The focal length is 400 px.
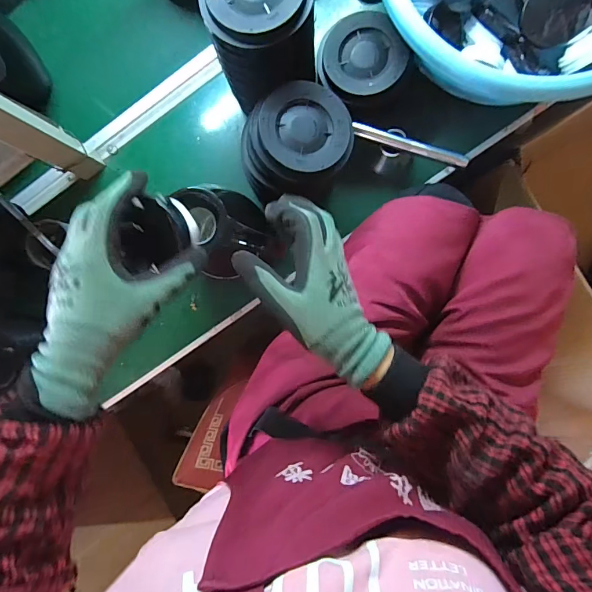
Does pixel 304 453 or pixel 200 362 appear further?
pixel 200 362

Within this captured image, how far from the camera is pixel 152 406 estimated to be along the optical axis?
124.6cm

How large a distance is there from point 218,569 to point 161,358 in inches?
17.74

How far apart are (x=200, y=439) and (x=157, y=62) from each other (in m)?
0.63

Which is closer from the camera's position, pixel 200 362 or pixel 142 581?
pixel 142 581

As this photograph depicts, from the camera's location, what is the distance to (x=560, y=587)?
258mm

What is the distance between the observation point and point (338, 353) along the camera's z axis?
341mm

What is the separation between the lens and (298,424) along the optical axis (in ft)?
1.56

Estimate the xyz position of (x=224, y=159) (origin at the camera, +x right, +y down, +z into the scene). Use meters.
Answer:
(-0.115, -0.216, 0.633)

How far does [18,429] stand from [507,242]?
0.51 metres

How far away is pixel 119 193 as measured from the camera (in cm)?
32.6

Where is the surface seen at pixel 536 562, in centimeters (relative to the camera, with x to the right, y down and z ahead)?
(16.2, 18.0, 28.3)

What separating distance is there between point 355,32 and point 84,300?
17.93 inches

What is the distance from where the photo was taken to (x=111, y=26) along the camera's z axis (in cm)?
60.4

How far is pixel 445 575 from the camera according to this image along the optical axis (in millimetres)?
216

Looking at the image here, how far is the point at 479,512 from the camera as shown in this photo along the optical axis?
32.7 cm

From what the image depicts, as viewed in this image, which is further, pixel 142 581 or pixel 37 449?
pixel 37 449

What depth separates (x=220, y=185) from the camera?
0.65 m

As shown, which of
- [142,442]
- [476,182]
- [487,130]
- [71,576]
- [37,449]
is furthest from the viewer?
[142,442]

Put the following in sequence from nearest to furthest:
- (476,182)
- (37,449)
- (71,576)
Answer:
(37,449), (71,576), (476,182)

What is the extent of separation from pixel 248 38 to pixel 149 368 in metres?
0.49

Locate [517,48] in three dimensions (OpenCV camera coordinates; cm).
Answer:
(27.4, -30.8, 50.7)

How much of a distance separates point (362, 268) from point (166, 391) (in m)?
0.95
